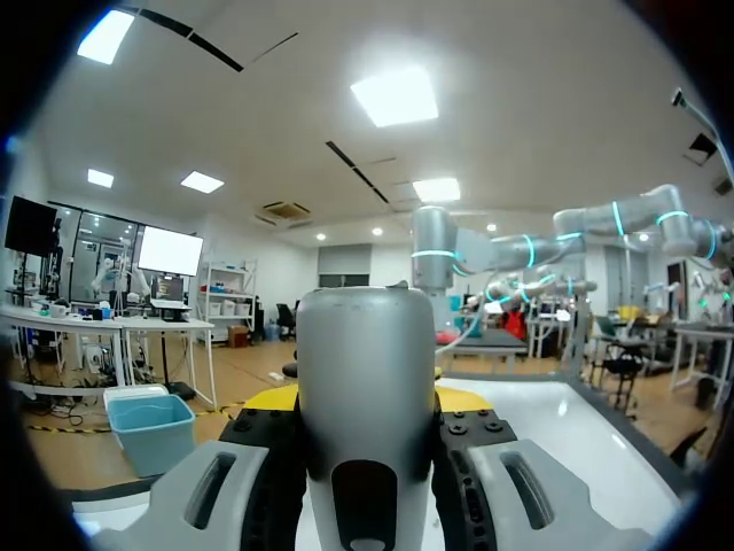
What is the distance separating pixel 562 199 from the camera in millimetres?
2715

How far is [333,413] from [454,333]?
1.609m

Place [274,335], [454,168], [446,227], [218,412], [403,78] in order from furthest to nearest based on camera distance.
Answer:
[274,335]
[454,168]
[218,412]
[403,78]
[446,227]

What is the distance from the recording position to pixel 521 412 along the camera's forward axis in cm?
40.6

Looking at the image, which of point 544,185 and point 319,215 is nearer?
point 544,185

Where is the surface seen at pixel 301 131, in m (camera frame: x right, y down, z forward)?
(-0.728, -1.550, 2.039)

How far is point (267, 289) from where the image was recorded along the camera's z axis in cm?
524.9

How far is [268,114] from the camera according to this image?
1716 millimetres

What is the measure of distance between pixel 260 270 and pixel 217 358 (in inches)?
101.69

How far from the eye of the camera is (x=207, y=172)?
8.374 feet

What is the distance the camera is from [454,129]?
6.281ft

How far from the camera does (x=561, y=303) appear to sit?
4079 mm

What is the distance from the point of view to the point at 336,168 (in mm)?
2788

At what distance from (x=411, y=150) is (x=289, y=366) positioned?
246.3 centimetres

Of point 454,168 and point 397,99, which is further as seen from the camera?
point 454,168

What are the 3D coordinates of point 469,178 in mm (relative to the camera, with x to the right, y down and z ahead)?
(1267, -1382, 2789)

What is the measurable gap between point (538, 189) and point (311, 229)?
13.999ft

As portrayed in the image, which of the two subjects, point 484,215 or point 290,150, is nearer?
point 290,150

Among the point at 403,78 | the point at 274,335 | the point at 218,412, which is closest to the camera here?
the point at 403,78

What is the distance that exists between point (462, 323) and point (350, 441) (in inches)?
76.72

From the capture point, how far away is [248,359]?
3238 mm

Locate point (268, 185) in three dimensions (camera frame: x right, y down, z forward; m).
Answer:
(-1.535, -1.460, 3.152)

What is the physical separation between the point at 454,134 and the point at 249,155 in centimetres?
232.7
